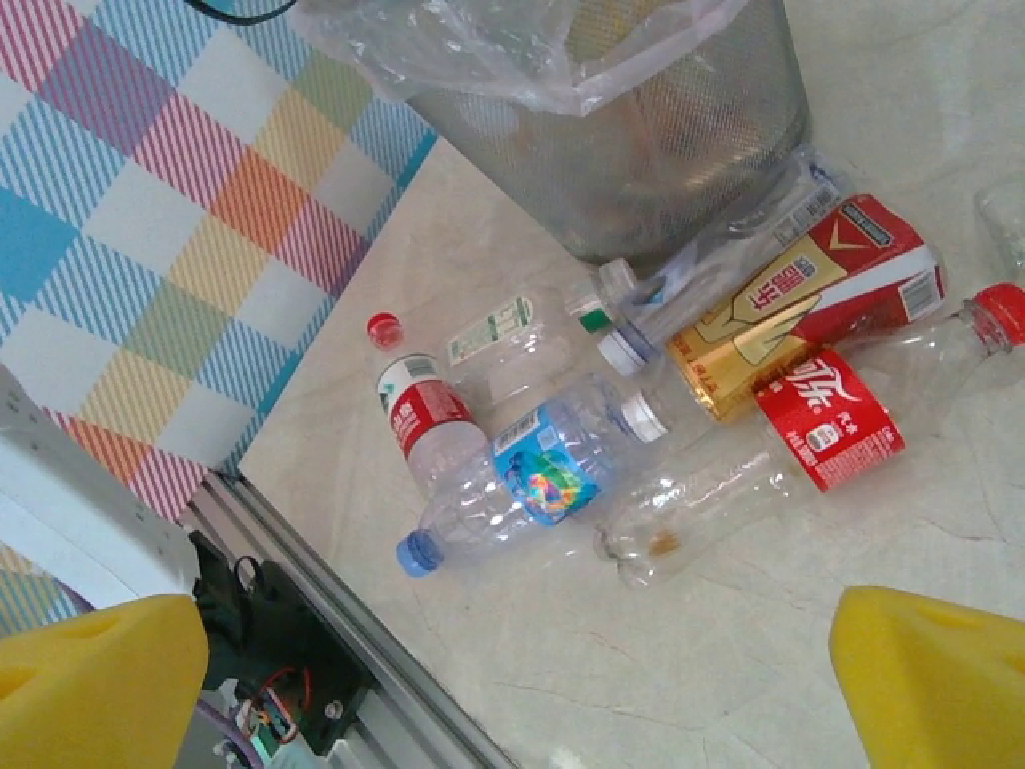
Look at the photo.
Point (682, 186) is 8.2 cm above the floor.
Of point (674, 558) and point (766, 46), point (674, 558) is lower.
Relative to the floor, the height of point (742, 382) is 5.1 cm.
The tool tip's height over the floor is 28.7 cm.
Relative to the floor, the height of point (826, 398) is 6.3 cm.
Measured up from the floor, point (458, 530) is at 4.4 cm.
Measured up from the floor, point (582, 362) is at 0.0 cm.
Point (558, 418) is 6.9 cm above the floor.
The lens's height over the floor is 36.6 cm.
